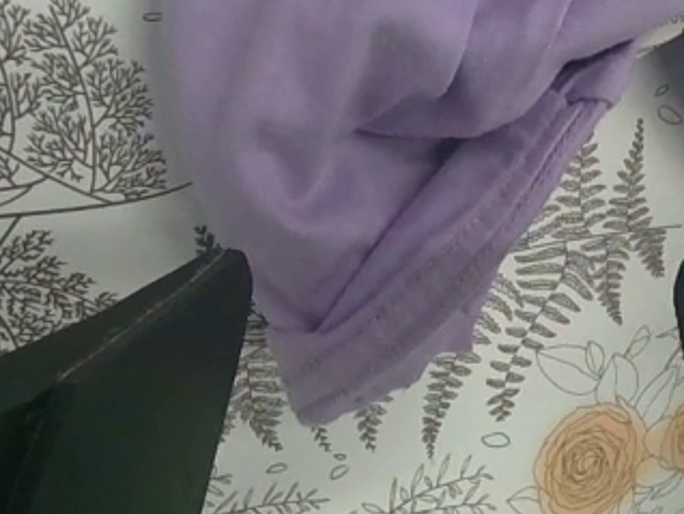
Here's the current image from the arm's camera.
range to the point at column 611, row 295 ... 24.1 centimeters
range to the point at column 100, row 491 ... 10.0 centimeters
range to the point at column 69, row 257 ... 19.4 centimeters
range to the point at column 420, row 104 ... 17.3 centimeters
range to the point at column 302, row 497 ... 22.9 centimeters
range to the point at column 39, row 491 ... 8.7 centimeters
